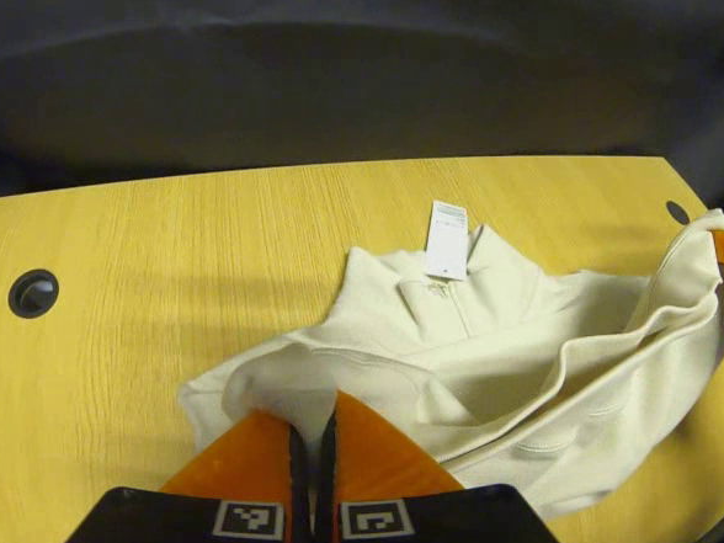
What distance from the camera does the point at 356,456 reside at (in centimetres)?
10.1

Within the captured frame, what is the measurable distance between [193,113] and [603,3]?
1.572 feet

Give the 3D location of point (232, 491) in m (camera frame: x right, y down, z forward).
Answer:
(-0.029, 0.062, 0.078)

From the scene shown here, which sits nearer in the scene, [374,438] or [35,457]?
[374,438]

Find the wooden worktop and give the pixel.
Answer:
(88, 376)

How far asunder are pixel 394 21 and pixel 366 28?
28 mm

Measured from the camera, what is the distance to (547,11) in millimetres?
298

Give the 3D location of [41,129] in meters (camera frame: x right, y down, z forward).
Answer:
(-0.320, -0.154, 0.273)

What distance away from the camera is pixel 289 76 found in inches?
12.42

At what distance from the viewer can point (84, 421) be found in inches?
10.24

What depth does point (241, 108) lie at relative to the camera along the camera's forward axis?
13.06 inches

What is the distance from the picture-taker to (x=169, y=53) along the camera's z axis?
0.26 metres

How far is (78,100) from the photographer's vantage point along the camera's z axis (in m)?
0.26

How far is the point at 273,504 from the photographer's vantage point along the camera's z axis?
0.07 m

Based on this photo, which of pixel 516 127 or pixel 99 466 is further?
pixel 516 127

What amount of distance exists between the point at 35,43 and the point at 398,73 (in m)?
0.35

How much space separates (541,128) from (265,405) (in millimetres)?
509

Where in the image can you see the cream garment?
(505,362)

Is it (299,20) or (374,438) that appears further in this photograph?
(299,20)
